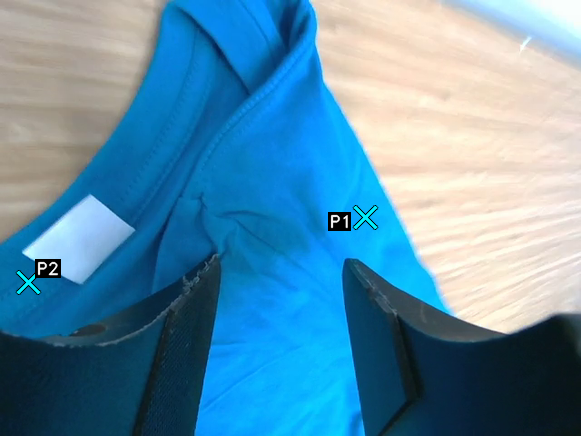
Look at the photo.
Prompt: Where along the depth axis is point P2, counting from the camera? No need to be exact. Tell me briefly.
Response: Estimated at 0.11 m.

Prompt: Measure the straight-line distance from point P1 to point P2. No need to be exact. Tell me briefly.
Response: Best guess: 0.15 m.

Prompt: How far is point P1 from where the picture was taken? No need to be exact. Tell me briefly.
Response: About 0.19 m.

